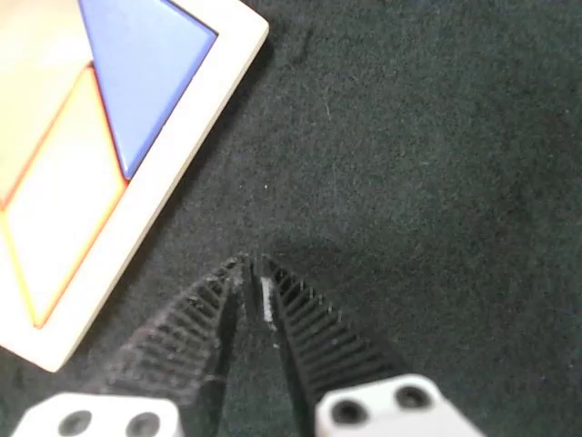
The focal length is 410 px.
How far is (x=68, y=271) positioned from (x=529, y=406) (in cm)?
16.7

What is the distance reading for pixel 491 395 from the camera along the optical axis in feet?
0.490

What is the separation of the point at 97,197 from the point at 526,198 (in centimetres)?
14.1

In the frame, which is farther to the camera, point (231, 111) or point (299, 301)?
point (231, 111)

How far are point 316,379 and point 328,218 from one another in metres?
0.063

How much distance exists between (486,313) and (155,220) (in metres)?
0.117

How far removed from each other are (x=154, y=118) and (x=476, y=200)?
0.109m

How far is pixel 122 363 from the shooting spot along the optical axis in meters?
0.087

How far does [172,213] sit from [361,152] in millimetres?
65

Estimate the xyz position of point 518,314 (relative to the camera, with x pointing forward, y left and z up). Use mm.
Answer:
(147, -82, -36)

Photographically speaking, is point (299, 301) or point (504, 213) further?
point (504, 213)

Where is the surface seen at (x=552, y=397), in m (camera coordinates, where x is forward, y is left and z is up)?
(0.151, -0.098, -0.068)

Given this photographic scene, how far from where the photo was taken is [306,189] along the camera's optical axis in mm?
136

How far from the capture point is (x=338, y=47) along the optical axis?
132mm

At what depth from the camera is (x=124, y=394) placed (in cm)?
8.0

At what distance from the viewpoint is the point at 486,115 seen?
138 mm

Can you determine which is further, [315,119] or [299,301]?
[315,119]

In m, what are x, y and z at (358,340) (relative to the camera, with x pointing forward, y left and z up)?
(0.093, -0.016, -0.029)

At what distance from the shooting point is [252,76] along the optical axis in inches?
5.15

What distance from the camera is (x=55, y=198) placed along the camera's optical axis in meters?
0.127

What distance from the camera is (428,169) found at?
13.9cm
